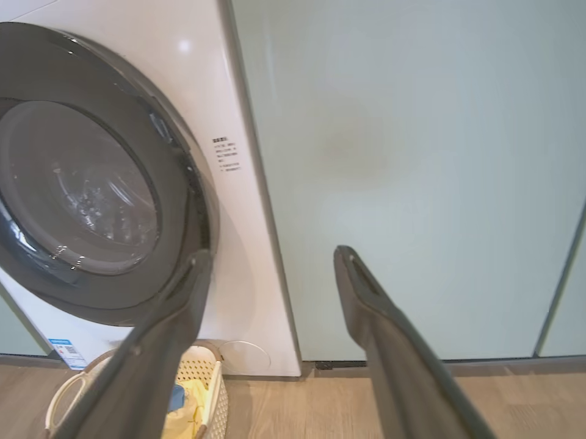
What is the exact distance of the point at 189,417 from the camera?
507 millimetres

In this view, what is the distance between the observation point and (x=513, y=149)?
367 millimetres

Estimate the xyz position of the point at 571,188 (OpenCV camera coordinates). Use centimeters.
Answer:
(35.3, -4.0, 38.5)

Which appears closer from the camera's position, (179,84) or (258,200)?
(179,84)

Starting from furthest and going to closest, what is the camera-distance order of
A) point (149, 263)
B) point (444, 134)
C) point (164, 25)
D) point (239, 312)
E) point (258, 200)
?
point (239, 312) → point (149, 263) → point (258, 200) → point (444, 134) → point (164, 25)

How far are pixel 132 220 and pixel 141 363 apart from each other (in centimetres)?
47.0

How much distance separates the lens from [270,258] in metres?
0.47

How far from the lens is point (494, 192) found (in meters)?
0.40

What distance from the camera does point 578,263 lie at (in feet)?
1.44

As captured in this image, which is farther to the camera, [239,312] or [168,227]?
[239,312]

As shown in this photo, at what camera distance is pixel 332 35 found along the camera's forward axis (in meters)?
0.32

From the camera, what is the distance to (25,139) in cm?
42.5

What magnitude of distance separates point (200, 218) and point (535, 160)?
0.43 metres

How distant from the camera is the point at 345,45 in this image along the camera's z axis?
321 mm

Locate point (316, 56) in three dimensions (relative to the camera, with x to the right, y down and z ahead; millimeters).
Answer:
(26, -180, 328)

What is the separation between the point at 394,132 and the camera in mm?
365

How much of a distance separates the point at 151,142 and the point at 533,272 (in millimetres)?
563

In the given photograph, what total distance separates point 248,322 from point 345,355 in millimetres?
194

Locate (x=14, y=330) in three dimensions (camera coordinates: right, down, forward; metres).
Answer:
(-0.667, 0.267, 0.651)

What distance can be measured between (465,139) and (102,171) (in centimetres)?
50.1

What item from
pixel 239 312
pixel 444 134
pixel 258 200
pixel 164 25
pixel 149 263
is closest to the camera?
pixel 164 25

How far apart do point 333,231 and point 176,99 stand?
274 mm

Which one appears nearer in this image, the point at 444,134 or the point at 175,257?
the point at 444,134
